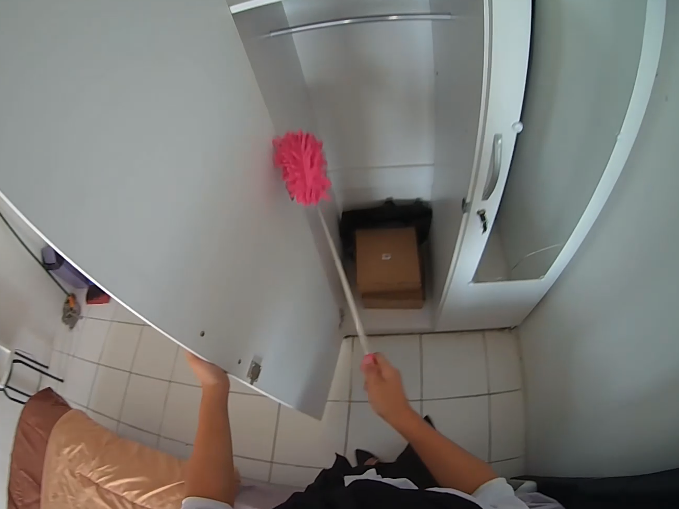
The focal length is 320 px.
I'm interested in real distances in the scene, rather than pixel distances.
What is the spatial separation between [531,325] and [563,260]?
0.45 metres

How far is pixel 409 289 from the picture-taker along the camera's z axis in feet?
4.10

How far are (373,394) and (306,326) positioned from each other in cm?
49.0

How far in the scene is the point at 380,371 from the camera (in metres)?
0.43

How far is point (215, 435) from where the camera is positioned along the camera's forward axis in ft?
1.24

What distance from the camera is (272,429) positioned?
1.23 meters

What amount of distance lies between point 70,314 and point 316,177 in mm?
2390

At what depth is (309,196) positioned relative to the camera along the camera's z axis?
0.51 meters

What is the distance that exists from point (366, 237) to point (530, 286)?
0.68 meters

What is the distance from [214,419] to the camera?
0.39 meters

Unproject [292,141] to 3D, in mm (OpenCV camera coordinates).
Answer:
(-78, -196, 524)

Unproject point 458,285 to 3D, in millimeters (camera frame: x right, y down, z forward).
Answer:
(379, 97, 963)

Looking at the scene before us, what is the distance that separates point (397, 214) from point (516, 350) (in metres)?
0.84

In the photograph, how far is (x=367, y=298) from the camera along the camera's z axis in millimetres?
1310

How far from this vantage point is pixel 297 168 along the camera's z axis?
517mm

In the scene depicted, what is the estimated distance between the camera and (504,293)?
99.8 cm

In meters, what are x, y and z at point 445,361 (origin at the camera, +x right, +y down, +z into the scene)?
(0.477, 0.467, 1.297)

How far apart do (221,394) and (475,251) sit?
2.273 feet
